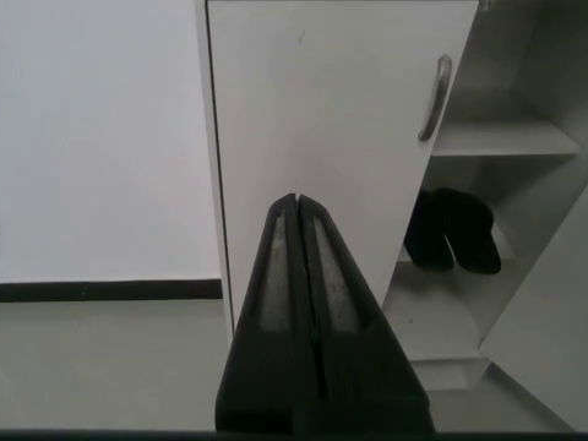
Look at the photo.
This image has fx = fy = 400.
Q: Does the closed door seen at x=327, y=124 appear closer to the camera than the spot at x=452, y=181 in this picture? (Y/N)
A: Y
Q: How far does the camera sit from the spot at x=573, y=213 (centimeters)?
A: 64.9 cm
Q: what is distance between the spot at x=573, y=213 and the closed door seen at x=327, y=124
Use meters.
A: 0.438 m
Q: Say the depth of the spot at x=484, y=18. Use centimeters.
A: 72.3 cm
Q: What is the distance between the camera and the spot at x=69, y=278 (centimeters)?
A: 105.2 cm
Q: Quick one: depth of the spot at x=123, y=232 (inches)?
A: 38.0 in
